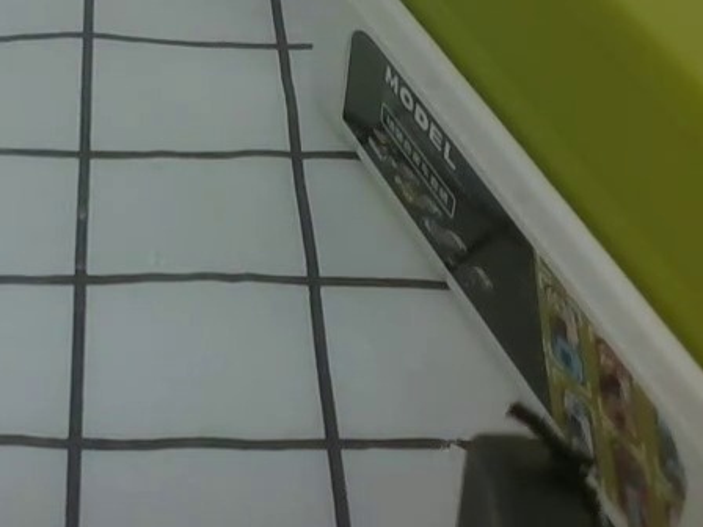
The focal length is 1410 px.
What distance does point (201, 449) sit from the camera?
0.877 ft

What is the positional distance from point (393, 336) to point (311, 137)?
2.48 inches

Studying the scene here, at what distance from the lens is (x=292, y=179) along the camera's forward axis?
1.058ft

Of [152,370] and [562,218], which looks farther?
[152,370]

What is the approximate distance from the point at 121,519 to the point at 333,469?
0.04m

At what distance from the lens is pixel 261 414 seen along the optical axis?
27.4cm

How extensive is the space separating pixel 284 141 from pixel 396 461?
3.61 inches

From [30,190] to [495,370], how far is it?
10.8 cm

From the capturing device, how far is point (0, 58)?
0.34 m

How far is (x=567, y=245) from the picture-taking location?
0.22 meters

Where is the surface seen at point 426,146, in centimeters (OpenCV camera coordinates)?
(1.4, -2.3, 28.0)

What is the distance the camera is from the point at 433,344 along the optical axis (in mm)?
292

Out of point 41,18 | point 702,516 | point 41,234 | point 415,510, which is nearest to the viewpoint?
point 702,516

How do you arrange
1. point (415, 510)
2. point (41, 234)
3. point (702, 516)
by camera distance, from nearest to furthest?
1. point (702, 516)
2. point (415, 510)
3. point (41, 234)

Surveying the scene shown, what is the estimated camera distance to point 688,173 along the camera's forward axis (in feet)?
0.68

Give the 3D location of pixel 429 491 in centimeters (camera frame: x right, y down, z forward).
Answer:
(1.4, 4.2, 26.7)

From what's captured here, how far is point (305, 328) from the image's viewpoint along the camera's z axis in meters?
0.29

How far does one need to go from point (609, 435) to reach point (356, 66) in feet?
0.33

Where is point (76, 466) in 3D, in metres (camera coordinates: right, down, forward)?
(-0.051, 0.038, 0.261)

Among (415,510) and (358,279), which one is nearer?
(415,510)

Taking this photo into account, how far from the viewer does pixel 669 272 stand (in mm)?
210

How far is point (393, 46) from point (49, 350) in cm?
9.0

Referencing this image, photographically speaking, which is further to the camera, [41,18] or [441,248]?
[41,18]
